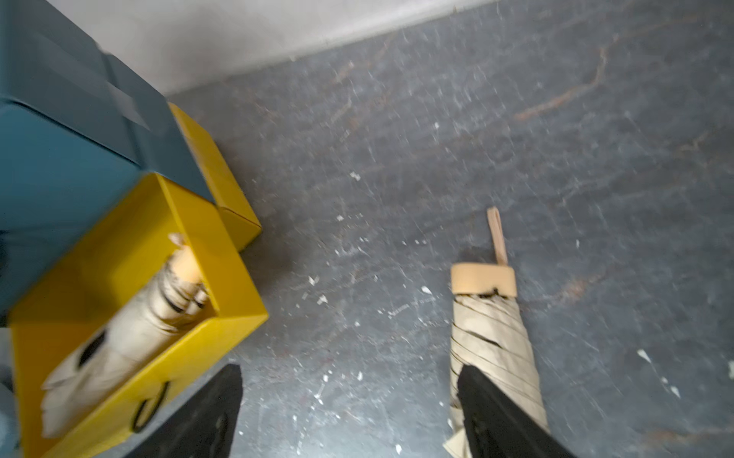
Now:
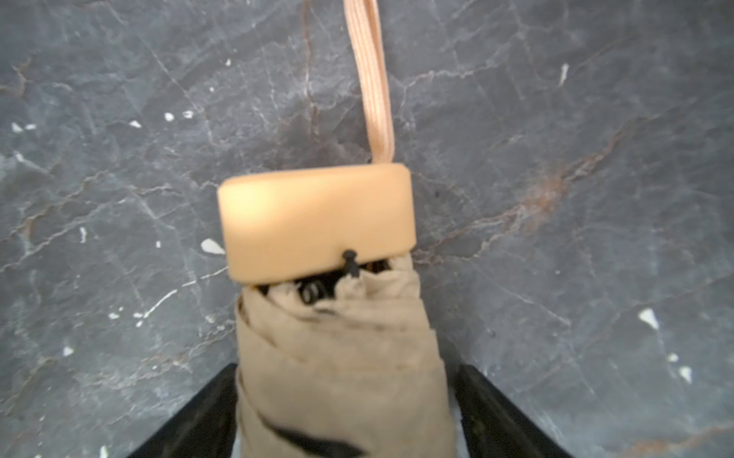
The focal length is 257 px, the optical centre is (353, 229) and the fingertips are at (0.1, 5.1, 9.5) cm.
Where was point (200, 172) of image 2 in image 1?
[425, 261]
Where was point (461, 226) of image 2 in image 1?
[537, 297]
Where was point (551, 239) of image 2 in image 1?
[582, 308]
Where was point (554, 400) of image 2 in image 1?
[596, 392]
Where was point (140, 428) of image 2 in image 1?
[379, 366]
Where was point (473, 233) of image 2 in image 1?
[543, 300]
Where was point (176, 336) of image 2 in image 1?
[404, 325]
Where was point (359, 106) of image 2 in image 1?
[492, 246]
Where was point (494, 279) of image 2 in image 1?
[555, 322]
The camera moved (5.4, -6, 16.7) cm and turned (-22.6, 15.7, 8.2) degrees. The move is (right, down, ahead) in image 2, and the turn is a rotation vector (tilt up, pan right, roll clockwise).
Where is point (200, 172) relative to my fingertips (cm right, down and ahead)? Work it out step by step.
Match in image 1: (425, 261)
Lens distortion: small
Without the rotation = (425, 261) rotated by (22.6, -15.7, -8.2) degrees = (350, 152)
Parallax in x = 350 - 200 = 150 px
Pixels from centre = 350 - 353 = -3 px
Depth = (focal length * move right - pixels from centre * move ahead) / parallax = (257 * 5.4 - (-3) * 16.7) / 150 = (1387.8 - (-50.1)) / 150 = 1437.9 / 150 = 9.6 cm
Right of the camera = (x - centre x) * depth / focal length = (200 - 353) * 9.6 / 257 = -5.7 cm
Down from the camera = (y - centre y) * depth / focal length = (172 - 229) * 9.6 / 257 = -2.1 cm
Offset = (right, down, depth) - fingertips = (-5.7, -2.1, 9.6) - (0.1, 5.1, 9.5) = (-5.8, -7.2, 0.1) cm
Between the fingers? no
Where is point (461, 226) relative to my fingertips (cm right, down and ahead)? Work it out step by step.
Match in image 1: (537, 297)
Lens distortion: small, but non-square pixels can throw off triangulation
Estimated depth ≈ 9.2 cm
Right of the camera = (x - centre x) * depth / focal length = (461 - 353) * 9.2 / 257 = 3.9 cm
Down from the camera = (y - centre y) * depth / focal length = (226 - 229) * 9.2 / 257 = -0.1 cm
Offset = (right, down, depth) - fingertips = (3.9, -0.1, 9.2) - (0.1, 5.1, 9.5) = (3.8, -5.2, -0.3) cm
Between the fingers? no
